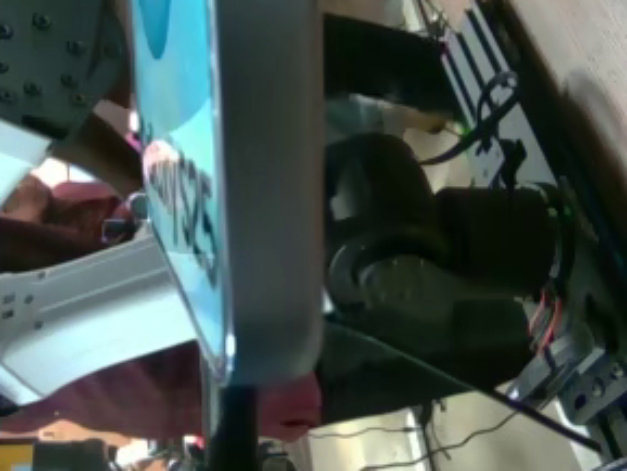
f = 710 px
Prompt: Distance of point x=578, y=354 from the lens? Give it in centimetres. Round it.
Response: 37cm

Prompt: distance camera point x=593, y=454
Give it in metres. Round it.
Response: 0.40m

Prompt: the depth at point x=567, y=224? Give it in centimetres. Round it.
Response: 40cm

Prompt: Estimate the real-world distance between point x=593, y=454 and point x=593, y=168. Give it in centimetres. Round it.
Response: 16cm

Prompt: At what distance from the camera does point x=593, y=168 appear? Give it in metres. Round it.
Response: 0.42m

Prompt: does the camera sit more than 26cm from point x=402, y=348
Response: yes

